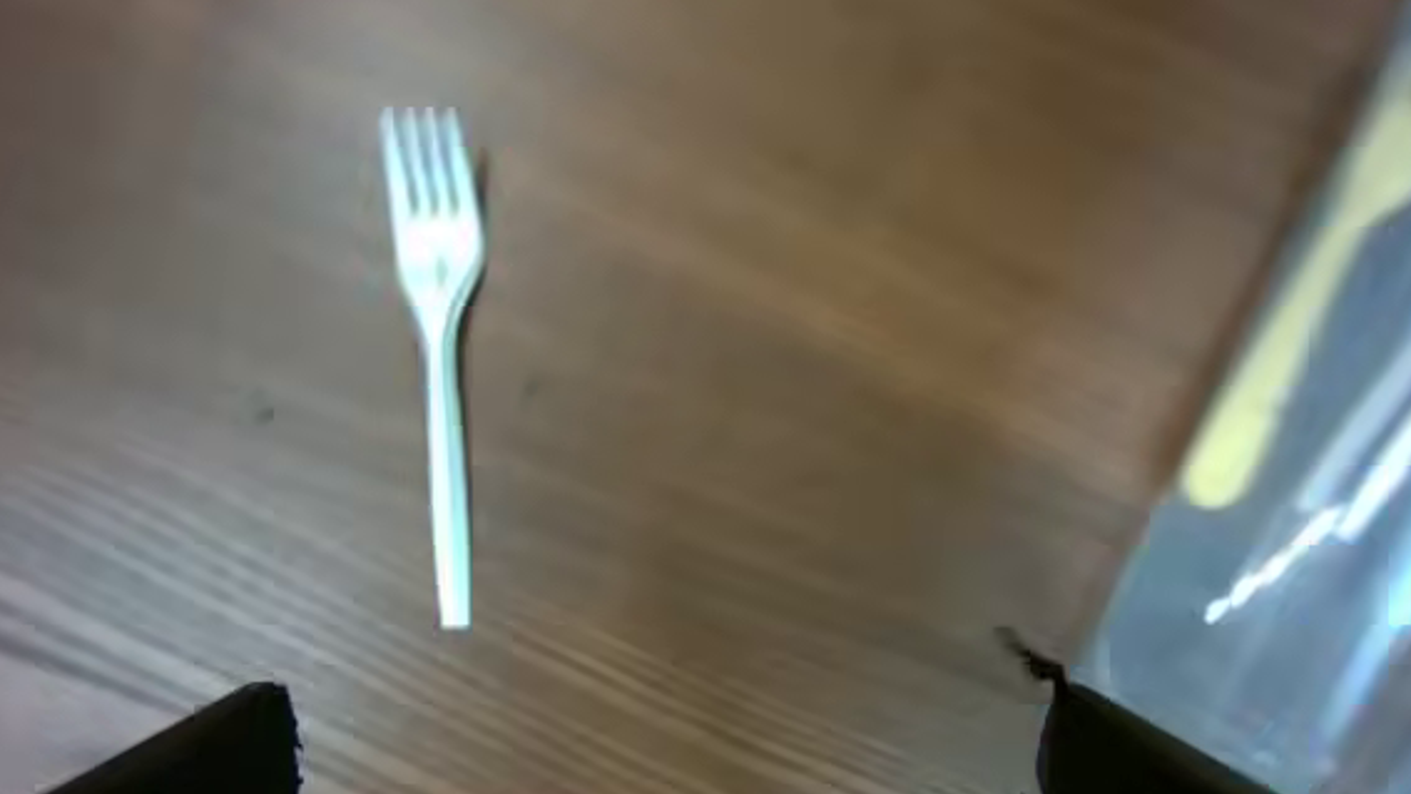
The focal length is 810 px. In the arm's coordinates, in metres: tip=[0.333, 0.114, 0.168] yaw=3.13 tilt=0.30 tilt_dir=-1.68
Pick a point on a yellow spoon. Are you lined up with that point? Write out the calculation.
Yellow spoon: at (1404, 140)
Spot straight below the gripper: (656, 450)
Gap right in the picture ≈ 0.254 m
Gap up in the picture ≈ 0.107 m
Picture right, in the arm's axes = (cos(yaw), sin(yaw)) = (cos(3.13), sin(3.13)) = (-1.000, 0.012)
Picture up, in the arm's axes = (-sin(yaw), cos(yaw)) = (-0.012, -1.000)
Move = gap right · picture right + gap up · picture up = 0.254 · (-1.000, 0.012) + 0.107 · (-0.012, -1.000) = (-0.255, -0.104) m
Target = tip + move = (0.333, 0.114) + (-0.255, -0.104) = (0.078, 0.010) m
Distance to move = √((-0.255)² + (-0.104)²) = 0.275 m
Lined up (within 0.02 m)? 0.275 ≥ 0.02, so no
